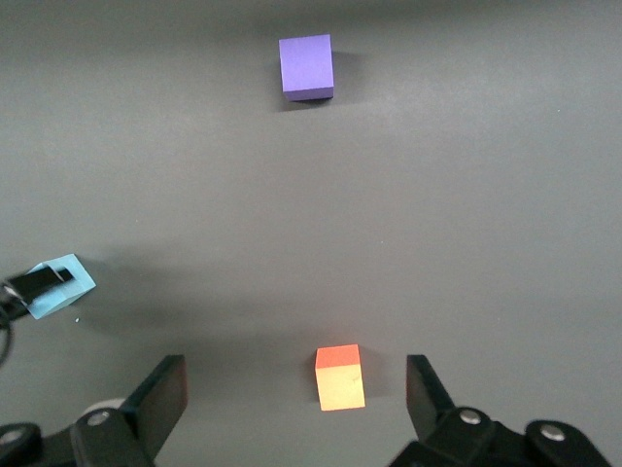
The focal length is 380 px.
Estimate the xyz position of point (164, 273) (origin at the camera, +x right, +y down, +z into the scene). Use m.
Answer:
(-0.224, 0.059, 0.566)

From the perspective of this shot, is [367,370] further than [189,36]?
Yes

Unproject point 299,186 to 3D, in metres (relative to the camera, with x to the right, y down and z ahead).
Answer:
(-0.019, -0.069, 0.538)

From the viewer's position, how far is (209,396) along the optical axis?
0.593 meters

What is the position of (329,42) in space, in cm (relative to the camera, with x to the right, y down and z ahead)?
(2.1, -24.0, 46.7)

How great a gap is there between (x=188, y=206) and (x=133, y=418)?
0.464m

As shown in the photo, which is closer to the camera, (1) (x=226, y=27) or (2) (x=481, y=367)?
(1) (x=226, y=27)

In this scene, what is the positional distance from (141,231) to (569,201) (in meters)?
0.618

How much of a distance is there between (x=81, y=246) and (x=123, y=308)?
114 mm

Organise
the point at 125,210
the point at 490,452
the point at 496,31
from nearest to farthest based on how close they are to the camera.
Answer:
the point at 490,452 < the point at 496,31 < the point at 125,210

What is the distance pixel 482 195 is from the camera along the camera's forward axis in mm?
528

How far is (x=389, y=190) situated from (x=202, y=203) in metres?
0.270

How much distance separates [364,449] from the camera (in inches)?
23.52

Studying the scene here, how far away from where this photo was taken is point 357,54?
50.9cm

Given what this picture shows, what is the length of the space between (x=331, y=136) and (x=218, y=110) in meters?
0.164

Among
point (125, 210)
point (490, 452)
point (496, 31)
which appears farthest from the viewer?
point (125, 210)

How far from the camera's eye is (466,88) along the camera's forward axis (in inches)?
20.02

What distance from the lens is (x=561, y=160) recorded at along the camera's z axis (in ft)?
1.696

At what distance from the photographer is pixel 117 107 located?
0.533m

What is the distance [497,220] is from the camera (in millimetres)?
533

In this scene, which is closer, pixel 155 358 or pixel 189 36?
pixel 189 36

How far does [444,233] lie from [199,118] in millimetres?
385

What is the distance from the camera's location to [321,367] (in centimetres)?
52.6
